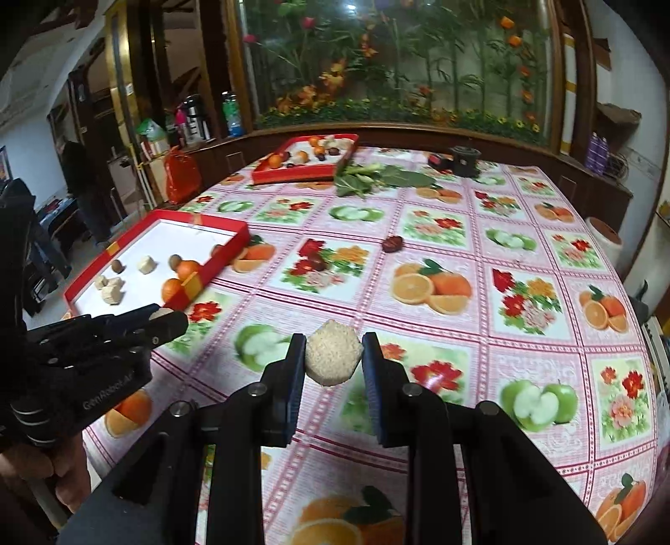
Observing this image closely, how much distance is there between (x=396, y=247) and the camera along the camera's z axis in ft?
0.97

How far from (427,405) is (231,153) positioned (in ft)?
5.45

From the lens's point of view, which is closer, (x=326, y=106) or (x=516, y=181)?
(x=516, y=181)

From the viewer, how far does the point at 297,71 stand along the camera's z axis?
1.09m

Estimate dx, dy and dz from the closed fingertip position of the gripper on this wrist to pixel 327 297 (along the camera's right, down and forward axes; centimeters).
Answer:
(-0.5, -1.6, 13.0)

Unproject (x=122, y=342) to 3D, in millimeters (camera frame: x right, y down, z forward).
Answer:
(-114, 36, 102)

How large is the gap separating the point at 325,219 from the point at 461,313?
0.779 feet

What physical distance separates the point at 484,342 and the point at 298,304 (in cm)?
18.3

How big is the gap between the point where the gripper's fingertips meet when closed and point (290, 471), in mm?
100

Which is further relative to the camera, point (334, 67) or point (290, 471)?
point (334, 67)

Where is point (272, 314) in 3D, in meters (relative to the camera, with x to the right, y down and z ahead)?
(-0.058, 0.037, 0.249)

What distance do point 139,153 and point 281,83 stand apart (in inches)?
50.62

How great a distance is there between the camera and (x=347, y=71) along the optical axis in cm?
100.9

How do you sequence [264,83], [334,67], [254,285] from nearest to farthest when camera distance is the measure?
[254,285] < [334,67] < [264,83]

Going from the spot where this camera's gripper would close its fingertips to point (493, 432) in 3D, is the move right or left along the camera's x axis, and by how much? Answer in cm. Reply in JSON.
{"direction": "right", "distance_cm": 4.3}

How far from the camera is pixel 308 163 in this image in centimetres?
57.9

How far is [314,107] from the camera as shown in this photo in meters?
1.20

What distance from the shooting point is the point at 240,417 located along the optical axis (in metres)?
0.06

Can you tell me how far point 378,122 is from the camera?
1.15 metres

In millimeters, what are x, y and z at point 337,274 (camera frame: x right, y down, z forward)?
(6, -2, 283)

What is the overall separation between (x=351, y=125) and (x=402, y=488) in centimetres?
136.9

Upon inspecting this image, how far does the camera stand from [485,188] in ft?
1.43

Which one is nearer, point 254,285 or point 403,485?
point 403,485

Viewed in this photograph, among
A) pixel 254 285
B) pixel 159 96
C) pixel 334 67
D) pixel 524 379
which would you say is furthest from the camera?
pixel 159 96

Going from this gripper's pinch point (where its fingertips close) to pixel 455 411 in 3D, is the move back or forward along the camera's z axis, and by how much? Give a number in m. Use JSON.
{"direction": "back", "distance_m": 0.064}

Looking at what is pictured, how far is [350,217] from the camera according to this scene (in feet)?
1.22

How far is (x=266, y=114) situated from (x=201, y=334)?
1.52 m
